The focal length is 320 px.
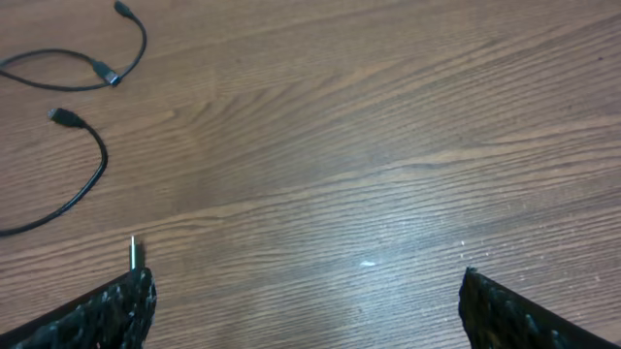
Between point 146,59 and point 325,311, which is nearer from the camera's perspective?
point 325,311

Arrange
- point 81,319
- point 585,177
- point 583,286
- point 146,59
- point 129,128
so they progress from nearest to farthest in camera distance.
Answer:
point 81,319 < point 583,286 < point 585,177 < point 129,128 < point 146,59

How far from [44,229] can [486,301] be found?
360 mm

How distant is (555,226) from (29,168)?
497 millimetres

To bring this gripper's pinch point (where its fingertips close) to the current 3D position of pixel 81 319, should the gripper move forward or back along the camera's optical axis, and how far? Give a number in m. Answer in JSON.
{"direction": "back", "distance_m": 0.030}

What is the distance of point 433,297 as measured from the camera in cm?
24.2

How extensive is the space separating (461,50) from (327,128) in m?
0.178

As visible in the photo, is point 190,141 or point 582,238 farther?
point 190,141

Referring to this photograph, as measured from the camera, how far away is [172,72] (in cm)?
36.4

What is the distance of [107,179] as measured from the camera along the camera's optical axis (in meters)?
0.307

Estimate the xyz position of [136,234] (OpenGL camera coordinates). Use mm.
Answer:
(-157, -53, -281)

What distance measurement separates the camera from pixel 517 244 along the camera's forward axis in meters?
0.253

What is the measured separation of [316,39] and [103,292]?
0.355 m

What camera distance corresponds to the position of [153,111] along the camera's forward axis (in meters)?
0.341

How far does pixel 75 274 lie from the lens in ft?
0.881

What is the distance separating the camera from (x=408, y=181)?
284 millimetres

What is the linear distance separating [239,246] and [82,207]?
0.160 meters

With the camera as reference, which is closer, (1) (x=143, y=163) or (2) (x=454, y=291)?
(2) (x=454, y=291)

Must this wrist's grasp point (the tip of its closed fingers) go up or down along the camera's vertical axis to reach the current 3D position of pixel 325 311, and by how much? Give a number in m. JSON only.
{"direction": "down", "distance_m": 0.072}

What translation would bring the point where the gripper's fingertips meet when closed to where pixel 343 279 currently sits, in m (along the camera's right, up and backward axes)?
(0.026, -0.050, -0.157)

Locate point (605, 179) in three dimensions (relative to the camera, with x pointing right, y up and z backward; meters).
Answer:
(0.256, -0.004, -0.271)

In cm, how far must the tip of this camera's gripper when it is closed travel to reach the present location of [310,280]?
16.6

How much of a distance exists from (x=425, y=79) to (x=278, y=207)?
0.205 m

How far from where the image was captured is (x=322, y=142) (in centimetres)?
30.8

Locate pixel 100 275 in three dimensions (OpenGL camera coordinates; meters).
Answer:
(-0.180, -0.086, -0.267)

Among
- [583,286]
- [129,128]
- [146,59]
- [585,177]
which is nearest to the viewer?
[583,286]

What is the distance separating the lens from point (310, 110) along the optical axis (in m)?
0.326
